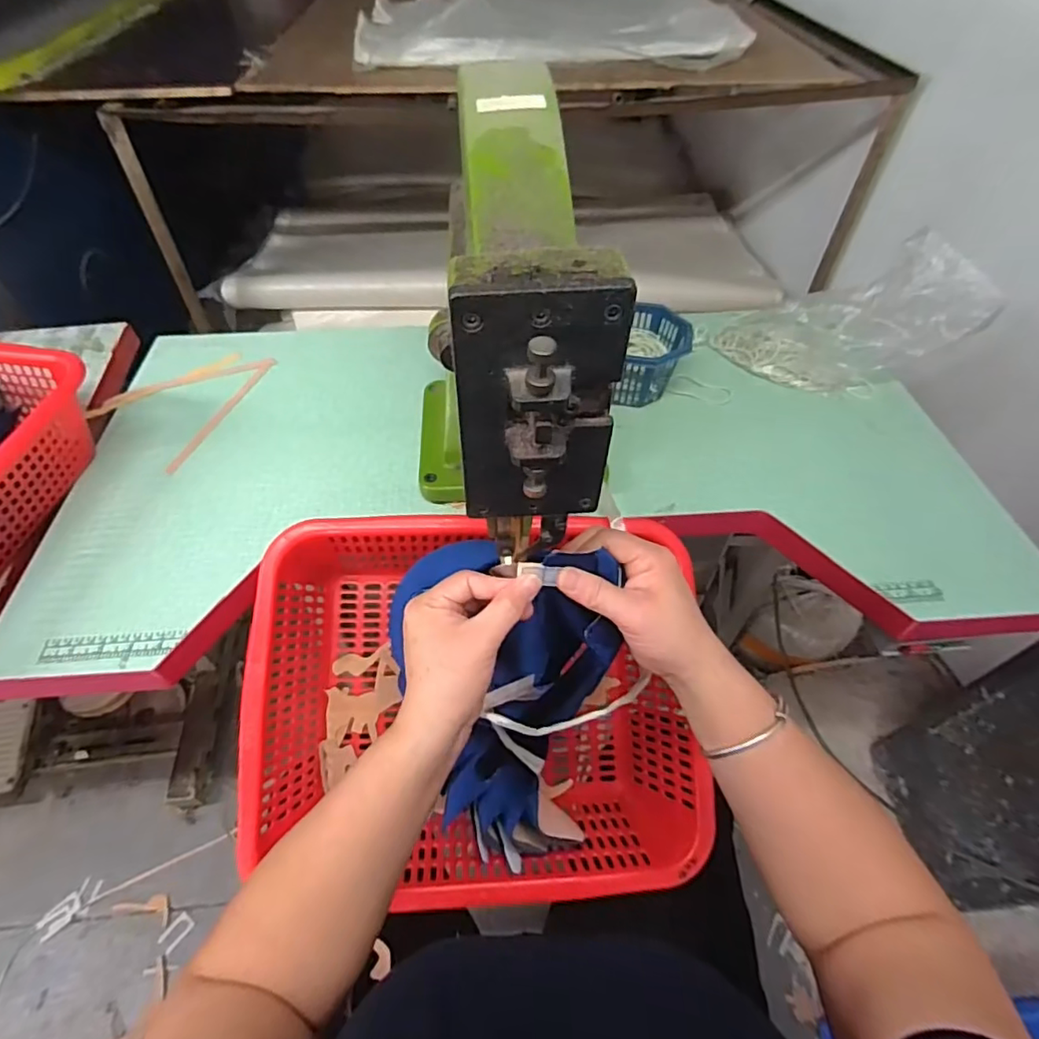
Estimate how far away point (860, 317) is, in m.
0.674
